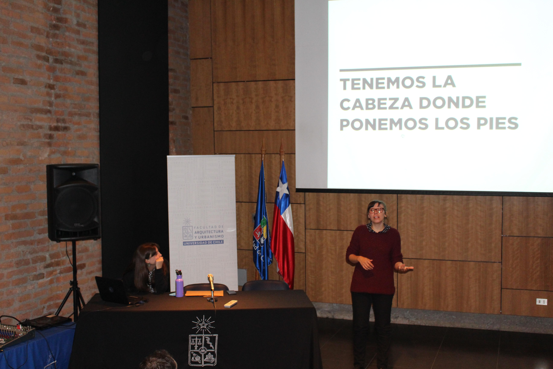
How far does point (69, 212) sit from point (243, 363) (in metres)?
1.90

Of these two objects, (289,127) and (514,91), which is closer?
(514,91)

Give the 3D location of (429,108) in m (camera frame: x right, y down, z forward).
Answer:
(1.62, -0.80, 5.12)

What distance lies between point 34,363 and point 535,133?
4894 millimetres

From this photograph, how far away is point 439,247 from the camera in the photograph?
209 inches

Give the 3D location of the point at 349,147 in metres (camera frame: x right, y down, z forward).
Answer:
(0.82, -0.42, 5.41)

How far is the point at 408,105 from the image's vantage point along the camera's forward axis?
5.18 metres

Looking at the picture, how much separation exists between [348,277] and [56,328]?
10.3 feet

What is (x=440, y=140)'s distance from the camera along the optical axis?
5.11 metres

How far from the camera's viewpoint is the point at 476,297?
5.25m

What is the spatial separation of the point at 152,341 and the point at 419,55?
3.85m

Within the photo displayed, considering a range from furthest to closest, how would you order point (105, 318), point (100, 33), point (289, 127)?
point (289, 127) > point (100, 33) > point (105, 318)

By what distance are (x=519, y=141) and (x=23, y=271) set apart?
15.8 feet

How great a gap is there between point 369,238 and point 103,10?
11.4 ft

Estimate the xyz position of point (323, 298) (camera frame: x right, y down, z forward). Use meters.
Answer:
(0.56, 1.35, 5.77)

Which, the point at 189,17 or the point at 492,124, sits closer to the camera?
the point at 492,124

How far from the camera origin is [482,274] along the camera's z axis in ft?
17.1

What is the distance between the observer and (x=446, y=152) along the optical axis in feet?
16.7

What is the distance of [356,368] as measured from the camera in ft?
13.9

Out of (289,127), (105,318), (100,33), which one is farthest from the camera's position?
(289,127)

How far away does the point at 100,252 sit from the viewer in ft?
16.3

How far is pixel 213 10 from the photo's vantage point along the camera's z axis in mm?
5992

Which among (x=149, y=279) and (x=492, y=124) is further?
(x=492, y=124)
